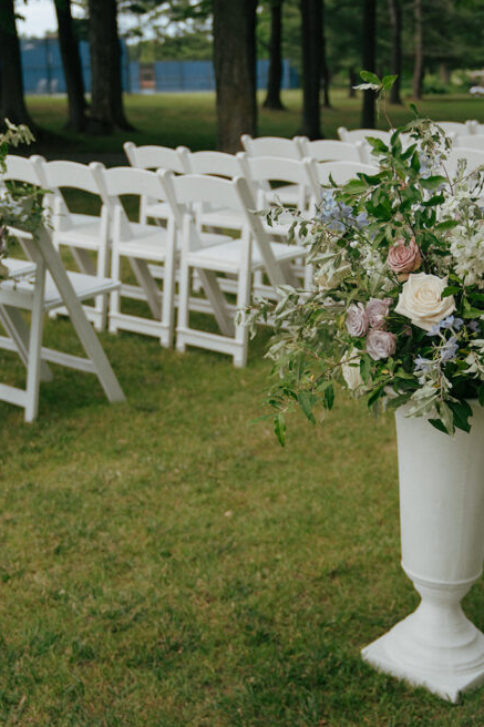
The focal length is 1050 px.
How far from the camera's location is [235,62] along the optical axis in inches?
453

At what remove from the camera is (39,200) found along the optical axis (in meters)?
5.06

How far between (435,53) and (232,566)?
41799 mm

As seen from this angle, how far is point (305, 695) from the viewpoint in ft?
10.2

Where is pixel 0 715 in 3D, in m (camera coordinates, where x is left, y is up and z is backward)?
(0.70, -1.01, -3.04)

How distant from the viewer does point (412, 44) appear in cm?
4365

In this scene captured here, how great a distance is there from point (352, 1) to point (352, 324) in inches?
1407

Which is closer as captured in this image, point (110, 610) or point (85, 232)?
point (110, 610)

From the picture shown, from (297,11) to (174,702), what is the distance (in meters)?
41.7

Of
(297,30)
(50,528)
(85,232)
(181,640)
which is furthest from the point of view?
(297,30)

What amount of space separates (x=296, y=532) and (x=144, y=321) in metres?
3.10

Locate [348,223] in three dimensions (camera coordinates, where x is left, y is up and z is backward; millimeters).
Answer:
(-296, 390, -2901)

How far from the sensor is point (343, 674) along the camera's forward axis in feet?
10.5

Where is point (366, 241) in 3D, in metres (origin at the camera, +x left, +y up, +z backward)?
(-0.33, 0.33, -2.80)

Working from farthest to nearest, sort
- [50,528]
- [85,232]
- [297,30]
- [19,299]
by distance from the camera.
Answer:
[297,30], [85,232], [19,299], [50,528]

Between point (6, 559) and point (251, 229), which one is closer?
point (6, 559)

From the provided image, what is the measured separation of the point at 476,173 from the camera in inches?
111

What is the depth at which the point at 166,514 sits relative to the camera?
4314mm

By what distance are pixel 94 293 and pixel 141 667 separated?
2907 millimetres

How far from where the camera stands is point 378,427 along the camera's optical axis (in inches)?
205

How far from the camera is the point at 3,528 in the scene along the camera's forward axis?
423 centimetres

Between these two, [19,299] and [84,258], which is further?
[84,258]

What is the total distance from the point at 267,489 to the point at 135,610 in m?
1.12
